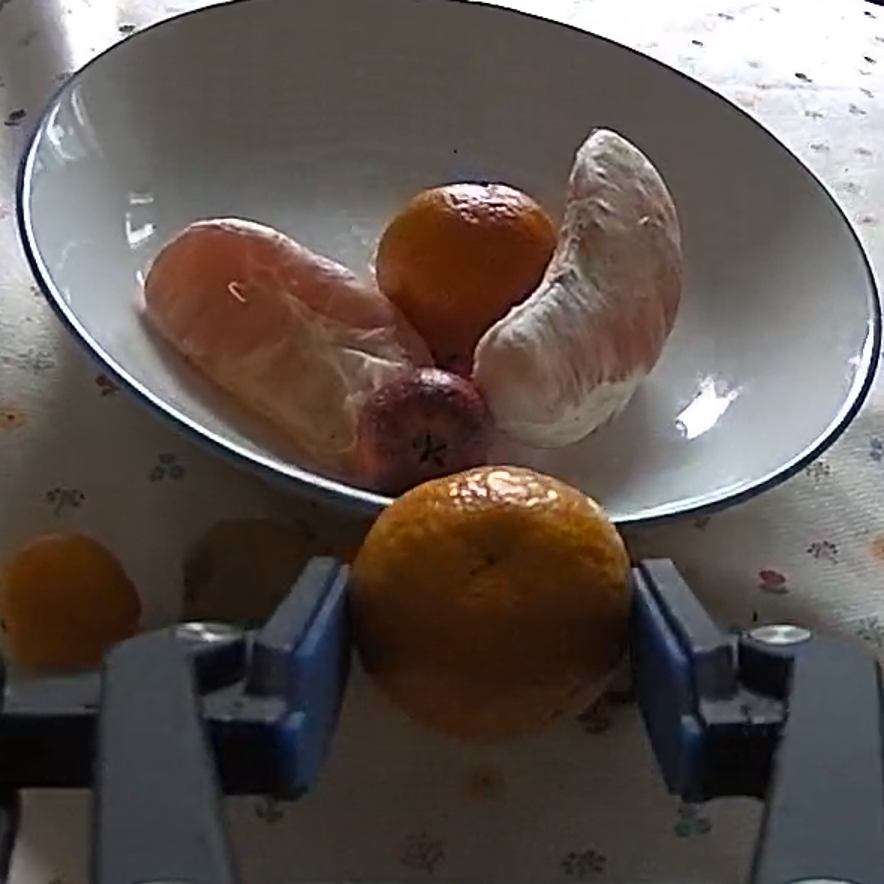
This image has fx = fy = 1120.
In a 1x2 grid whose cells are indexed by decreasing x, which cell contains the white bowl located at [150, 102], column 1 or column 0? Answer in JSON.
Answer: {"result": "column 1"}
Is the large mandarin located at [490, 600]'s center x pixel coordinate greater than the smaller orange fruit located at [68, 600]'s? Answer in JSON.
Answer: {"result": "yes"}
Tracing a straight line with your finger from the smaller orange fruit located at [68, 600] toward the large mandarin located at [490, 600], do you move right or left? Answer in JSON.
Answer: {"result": "right"}
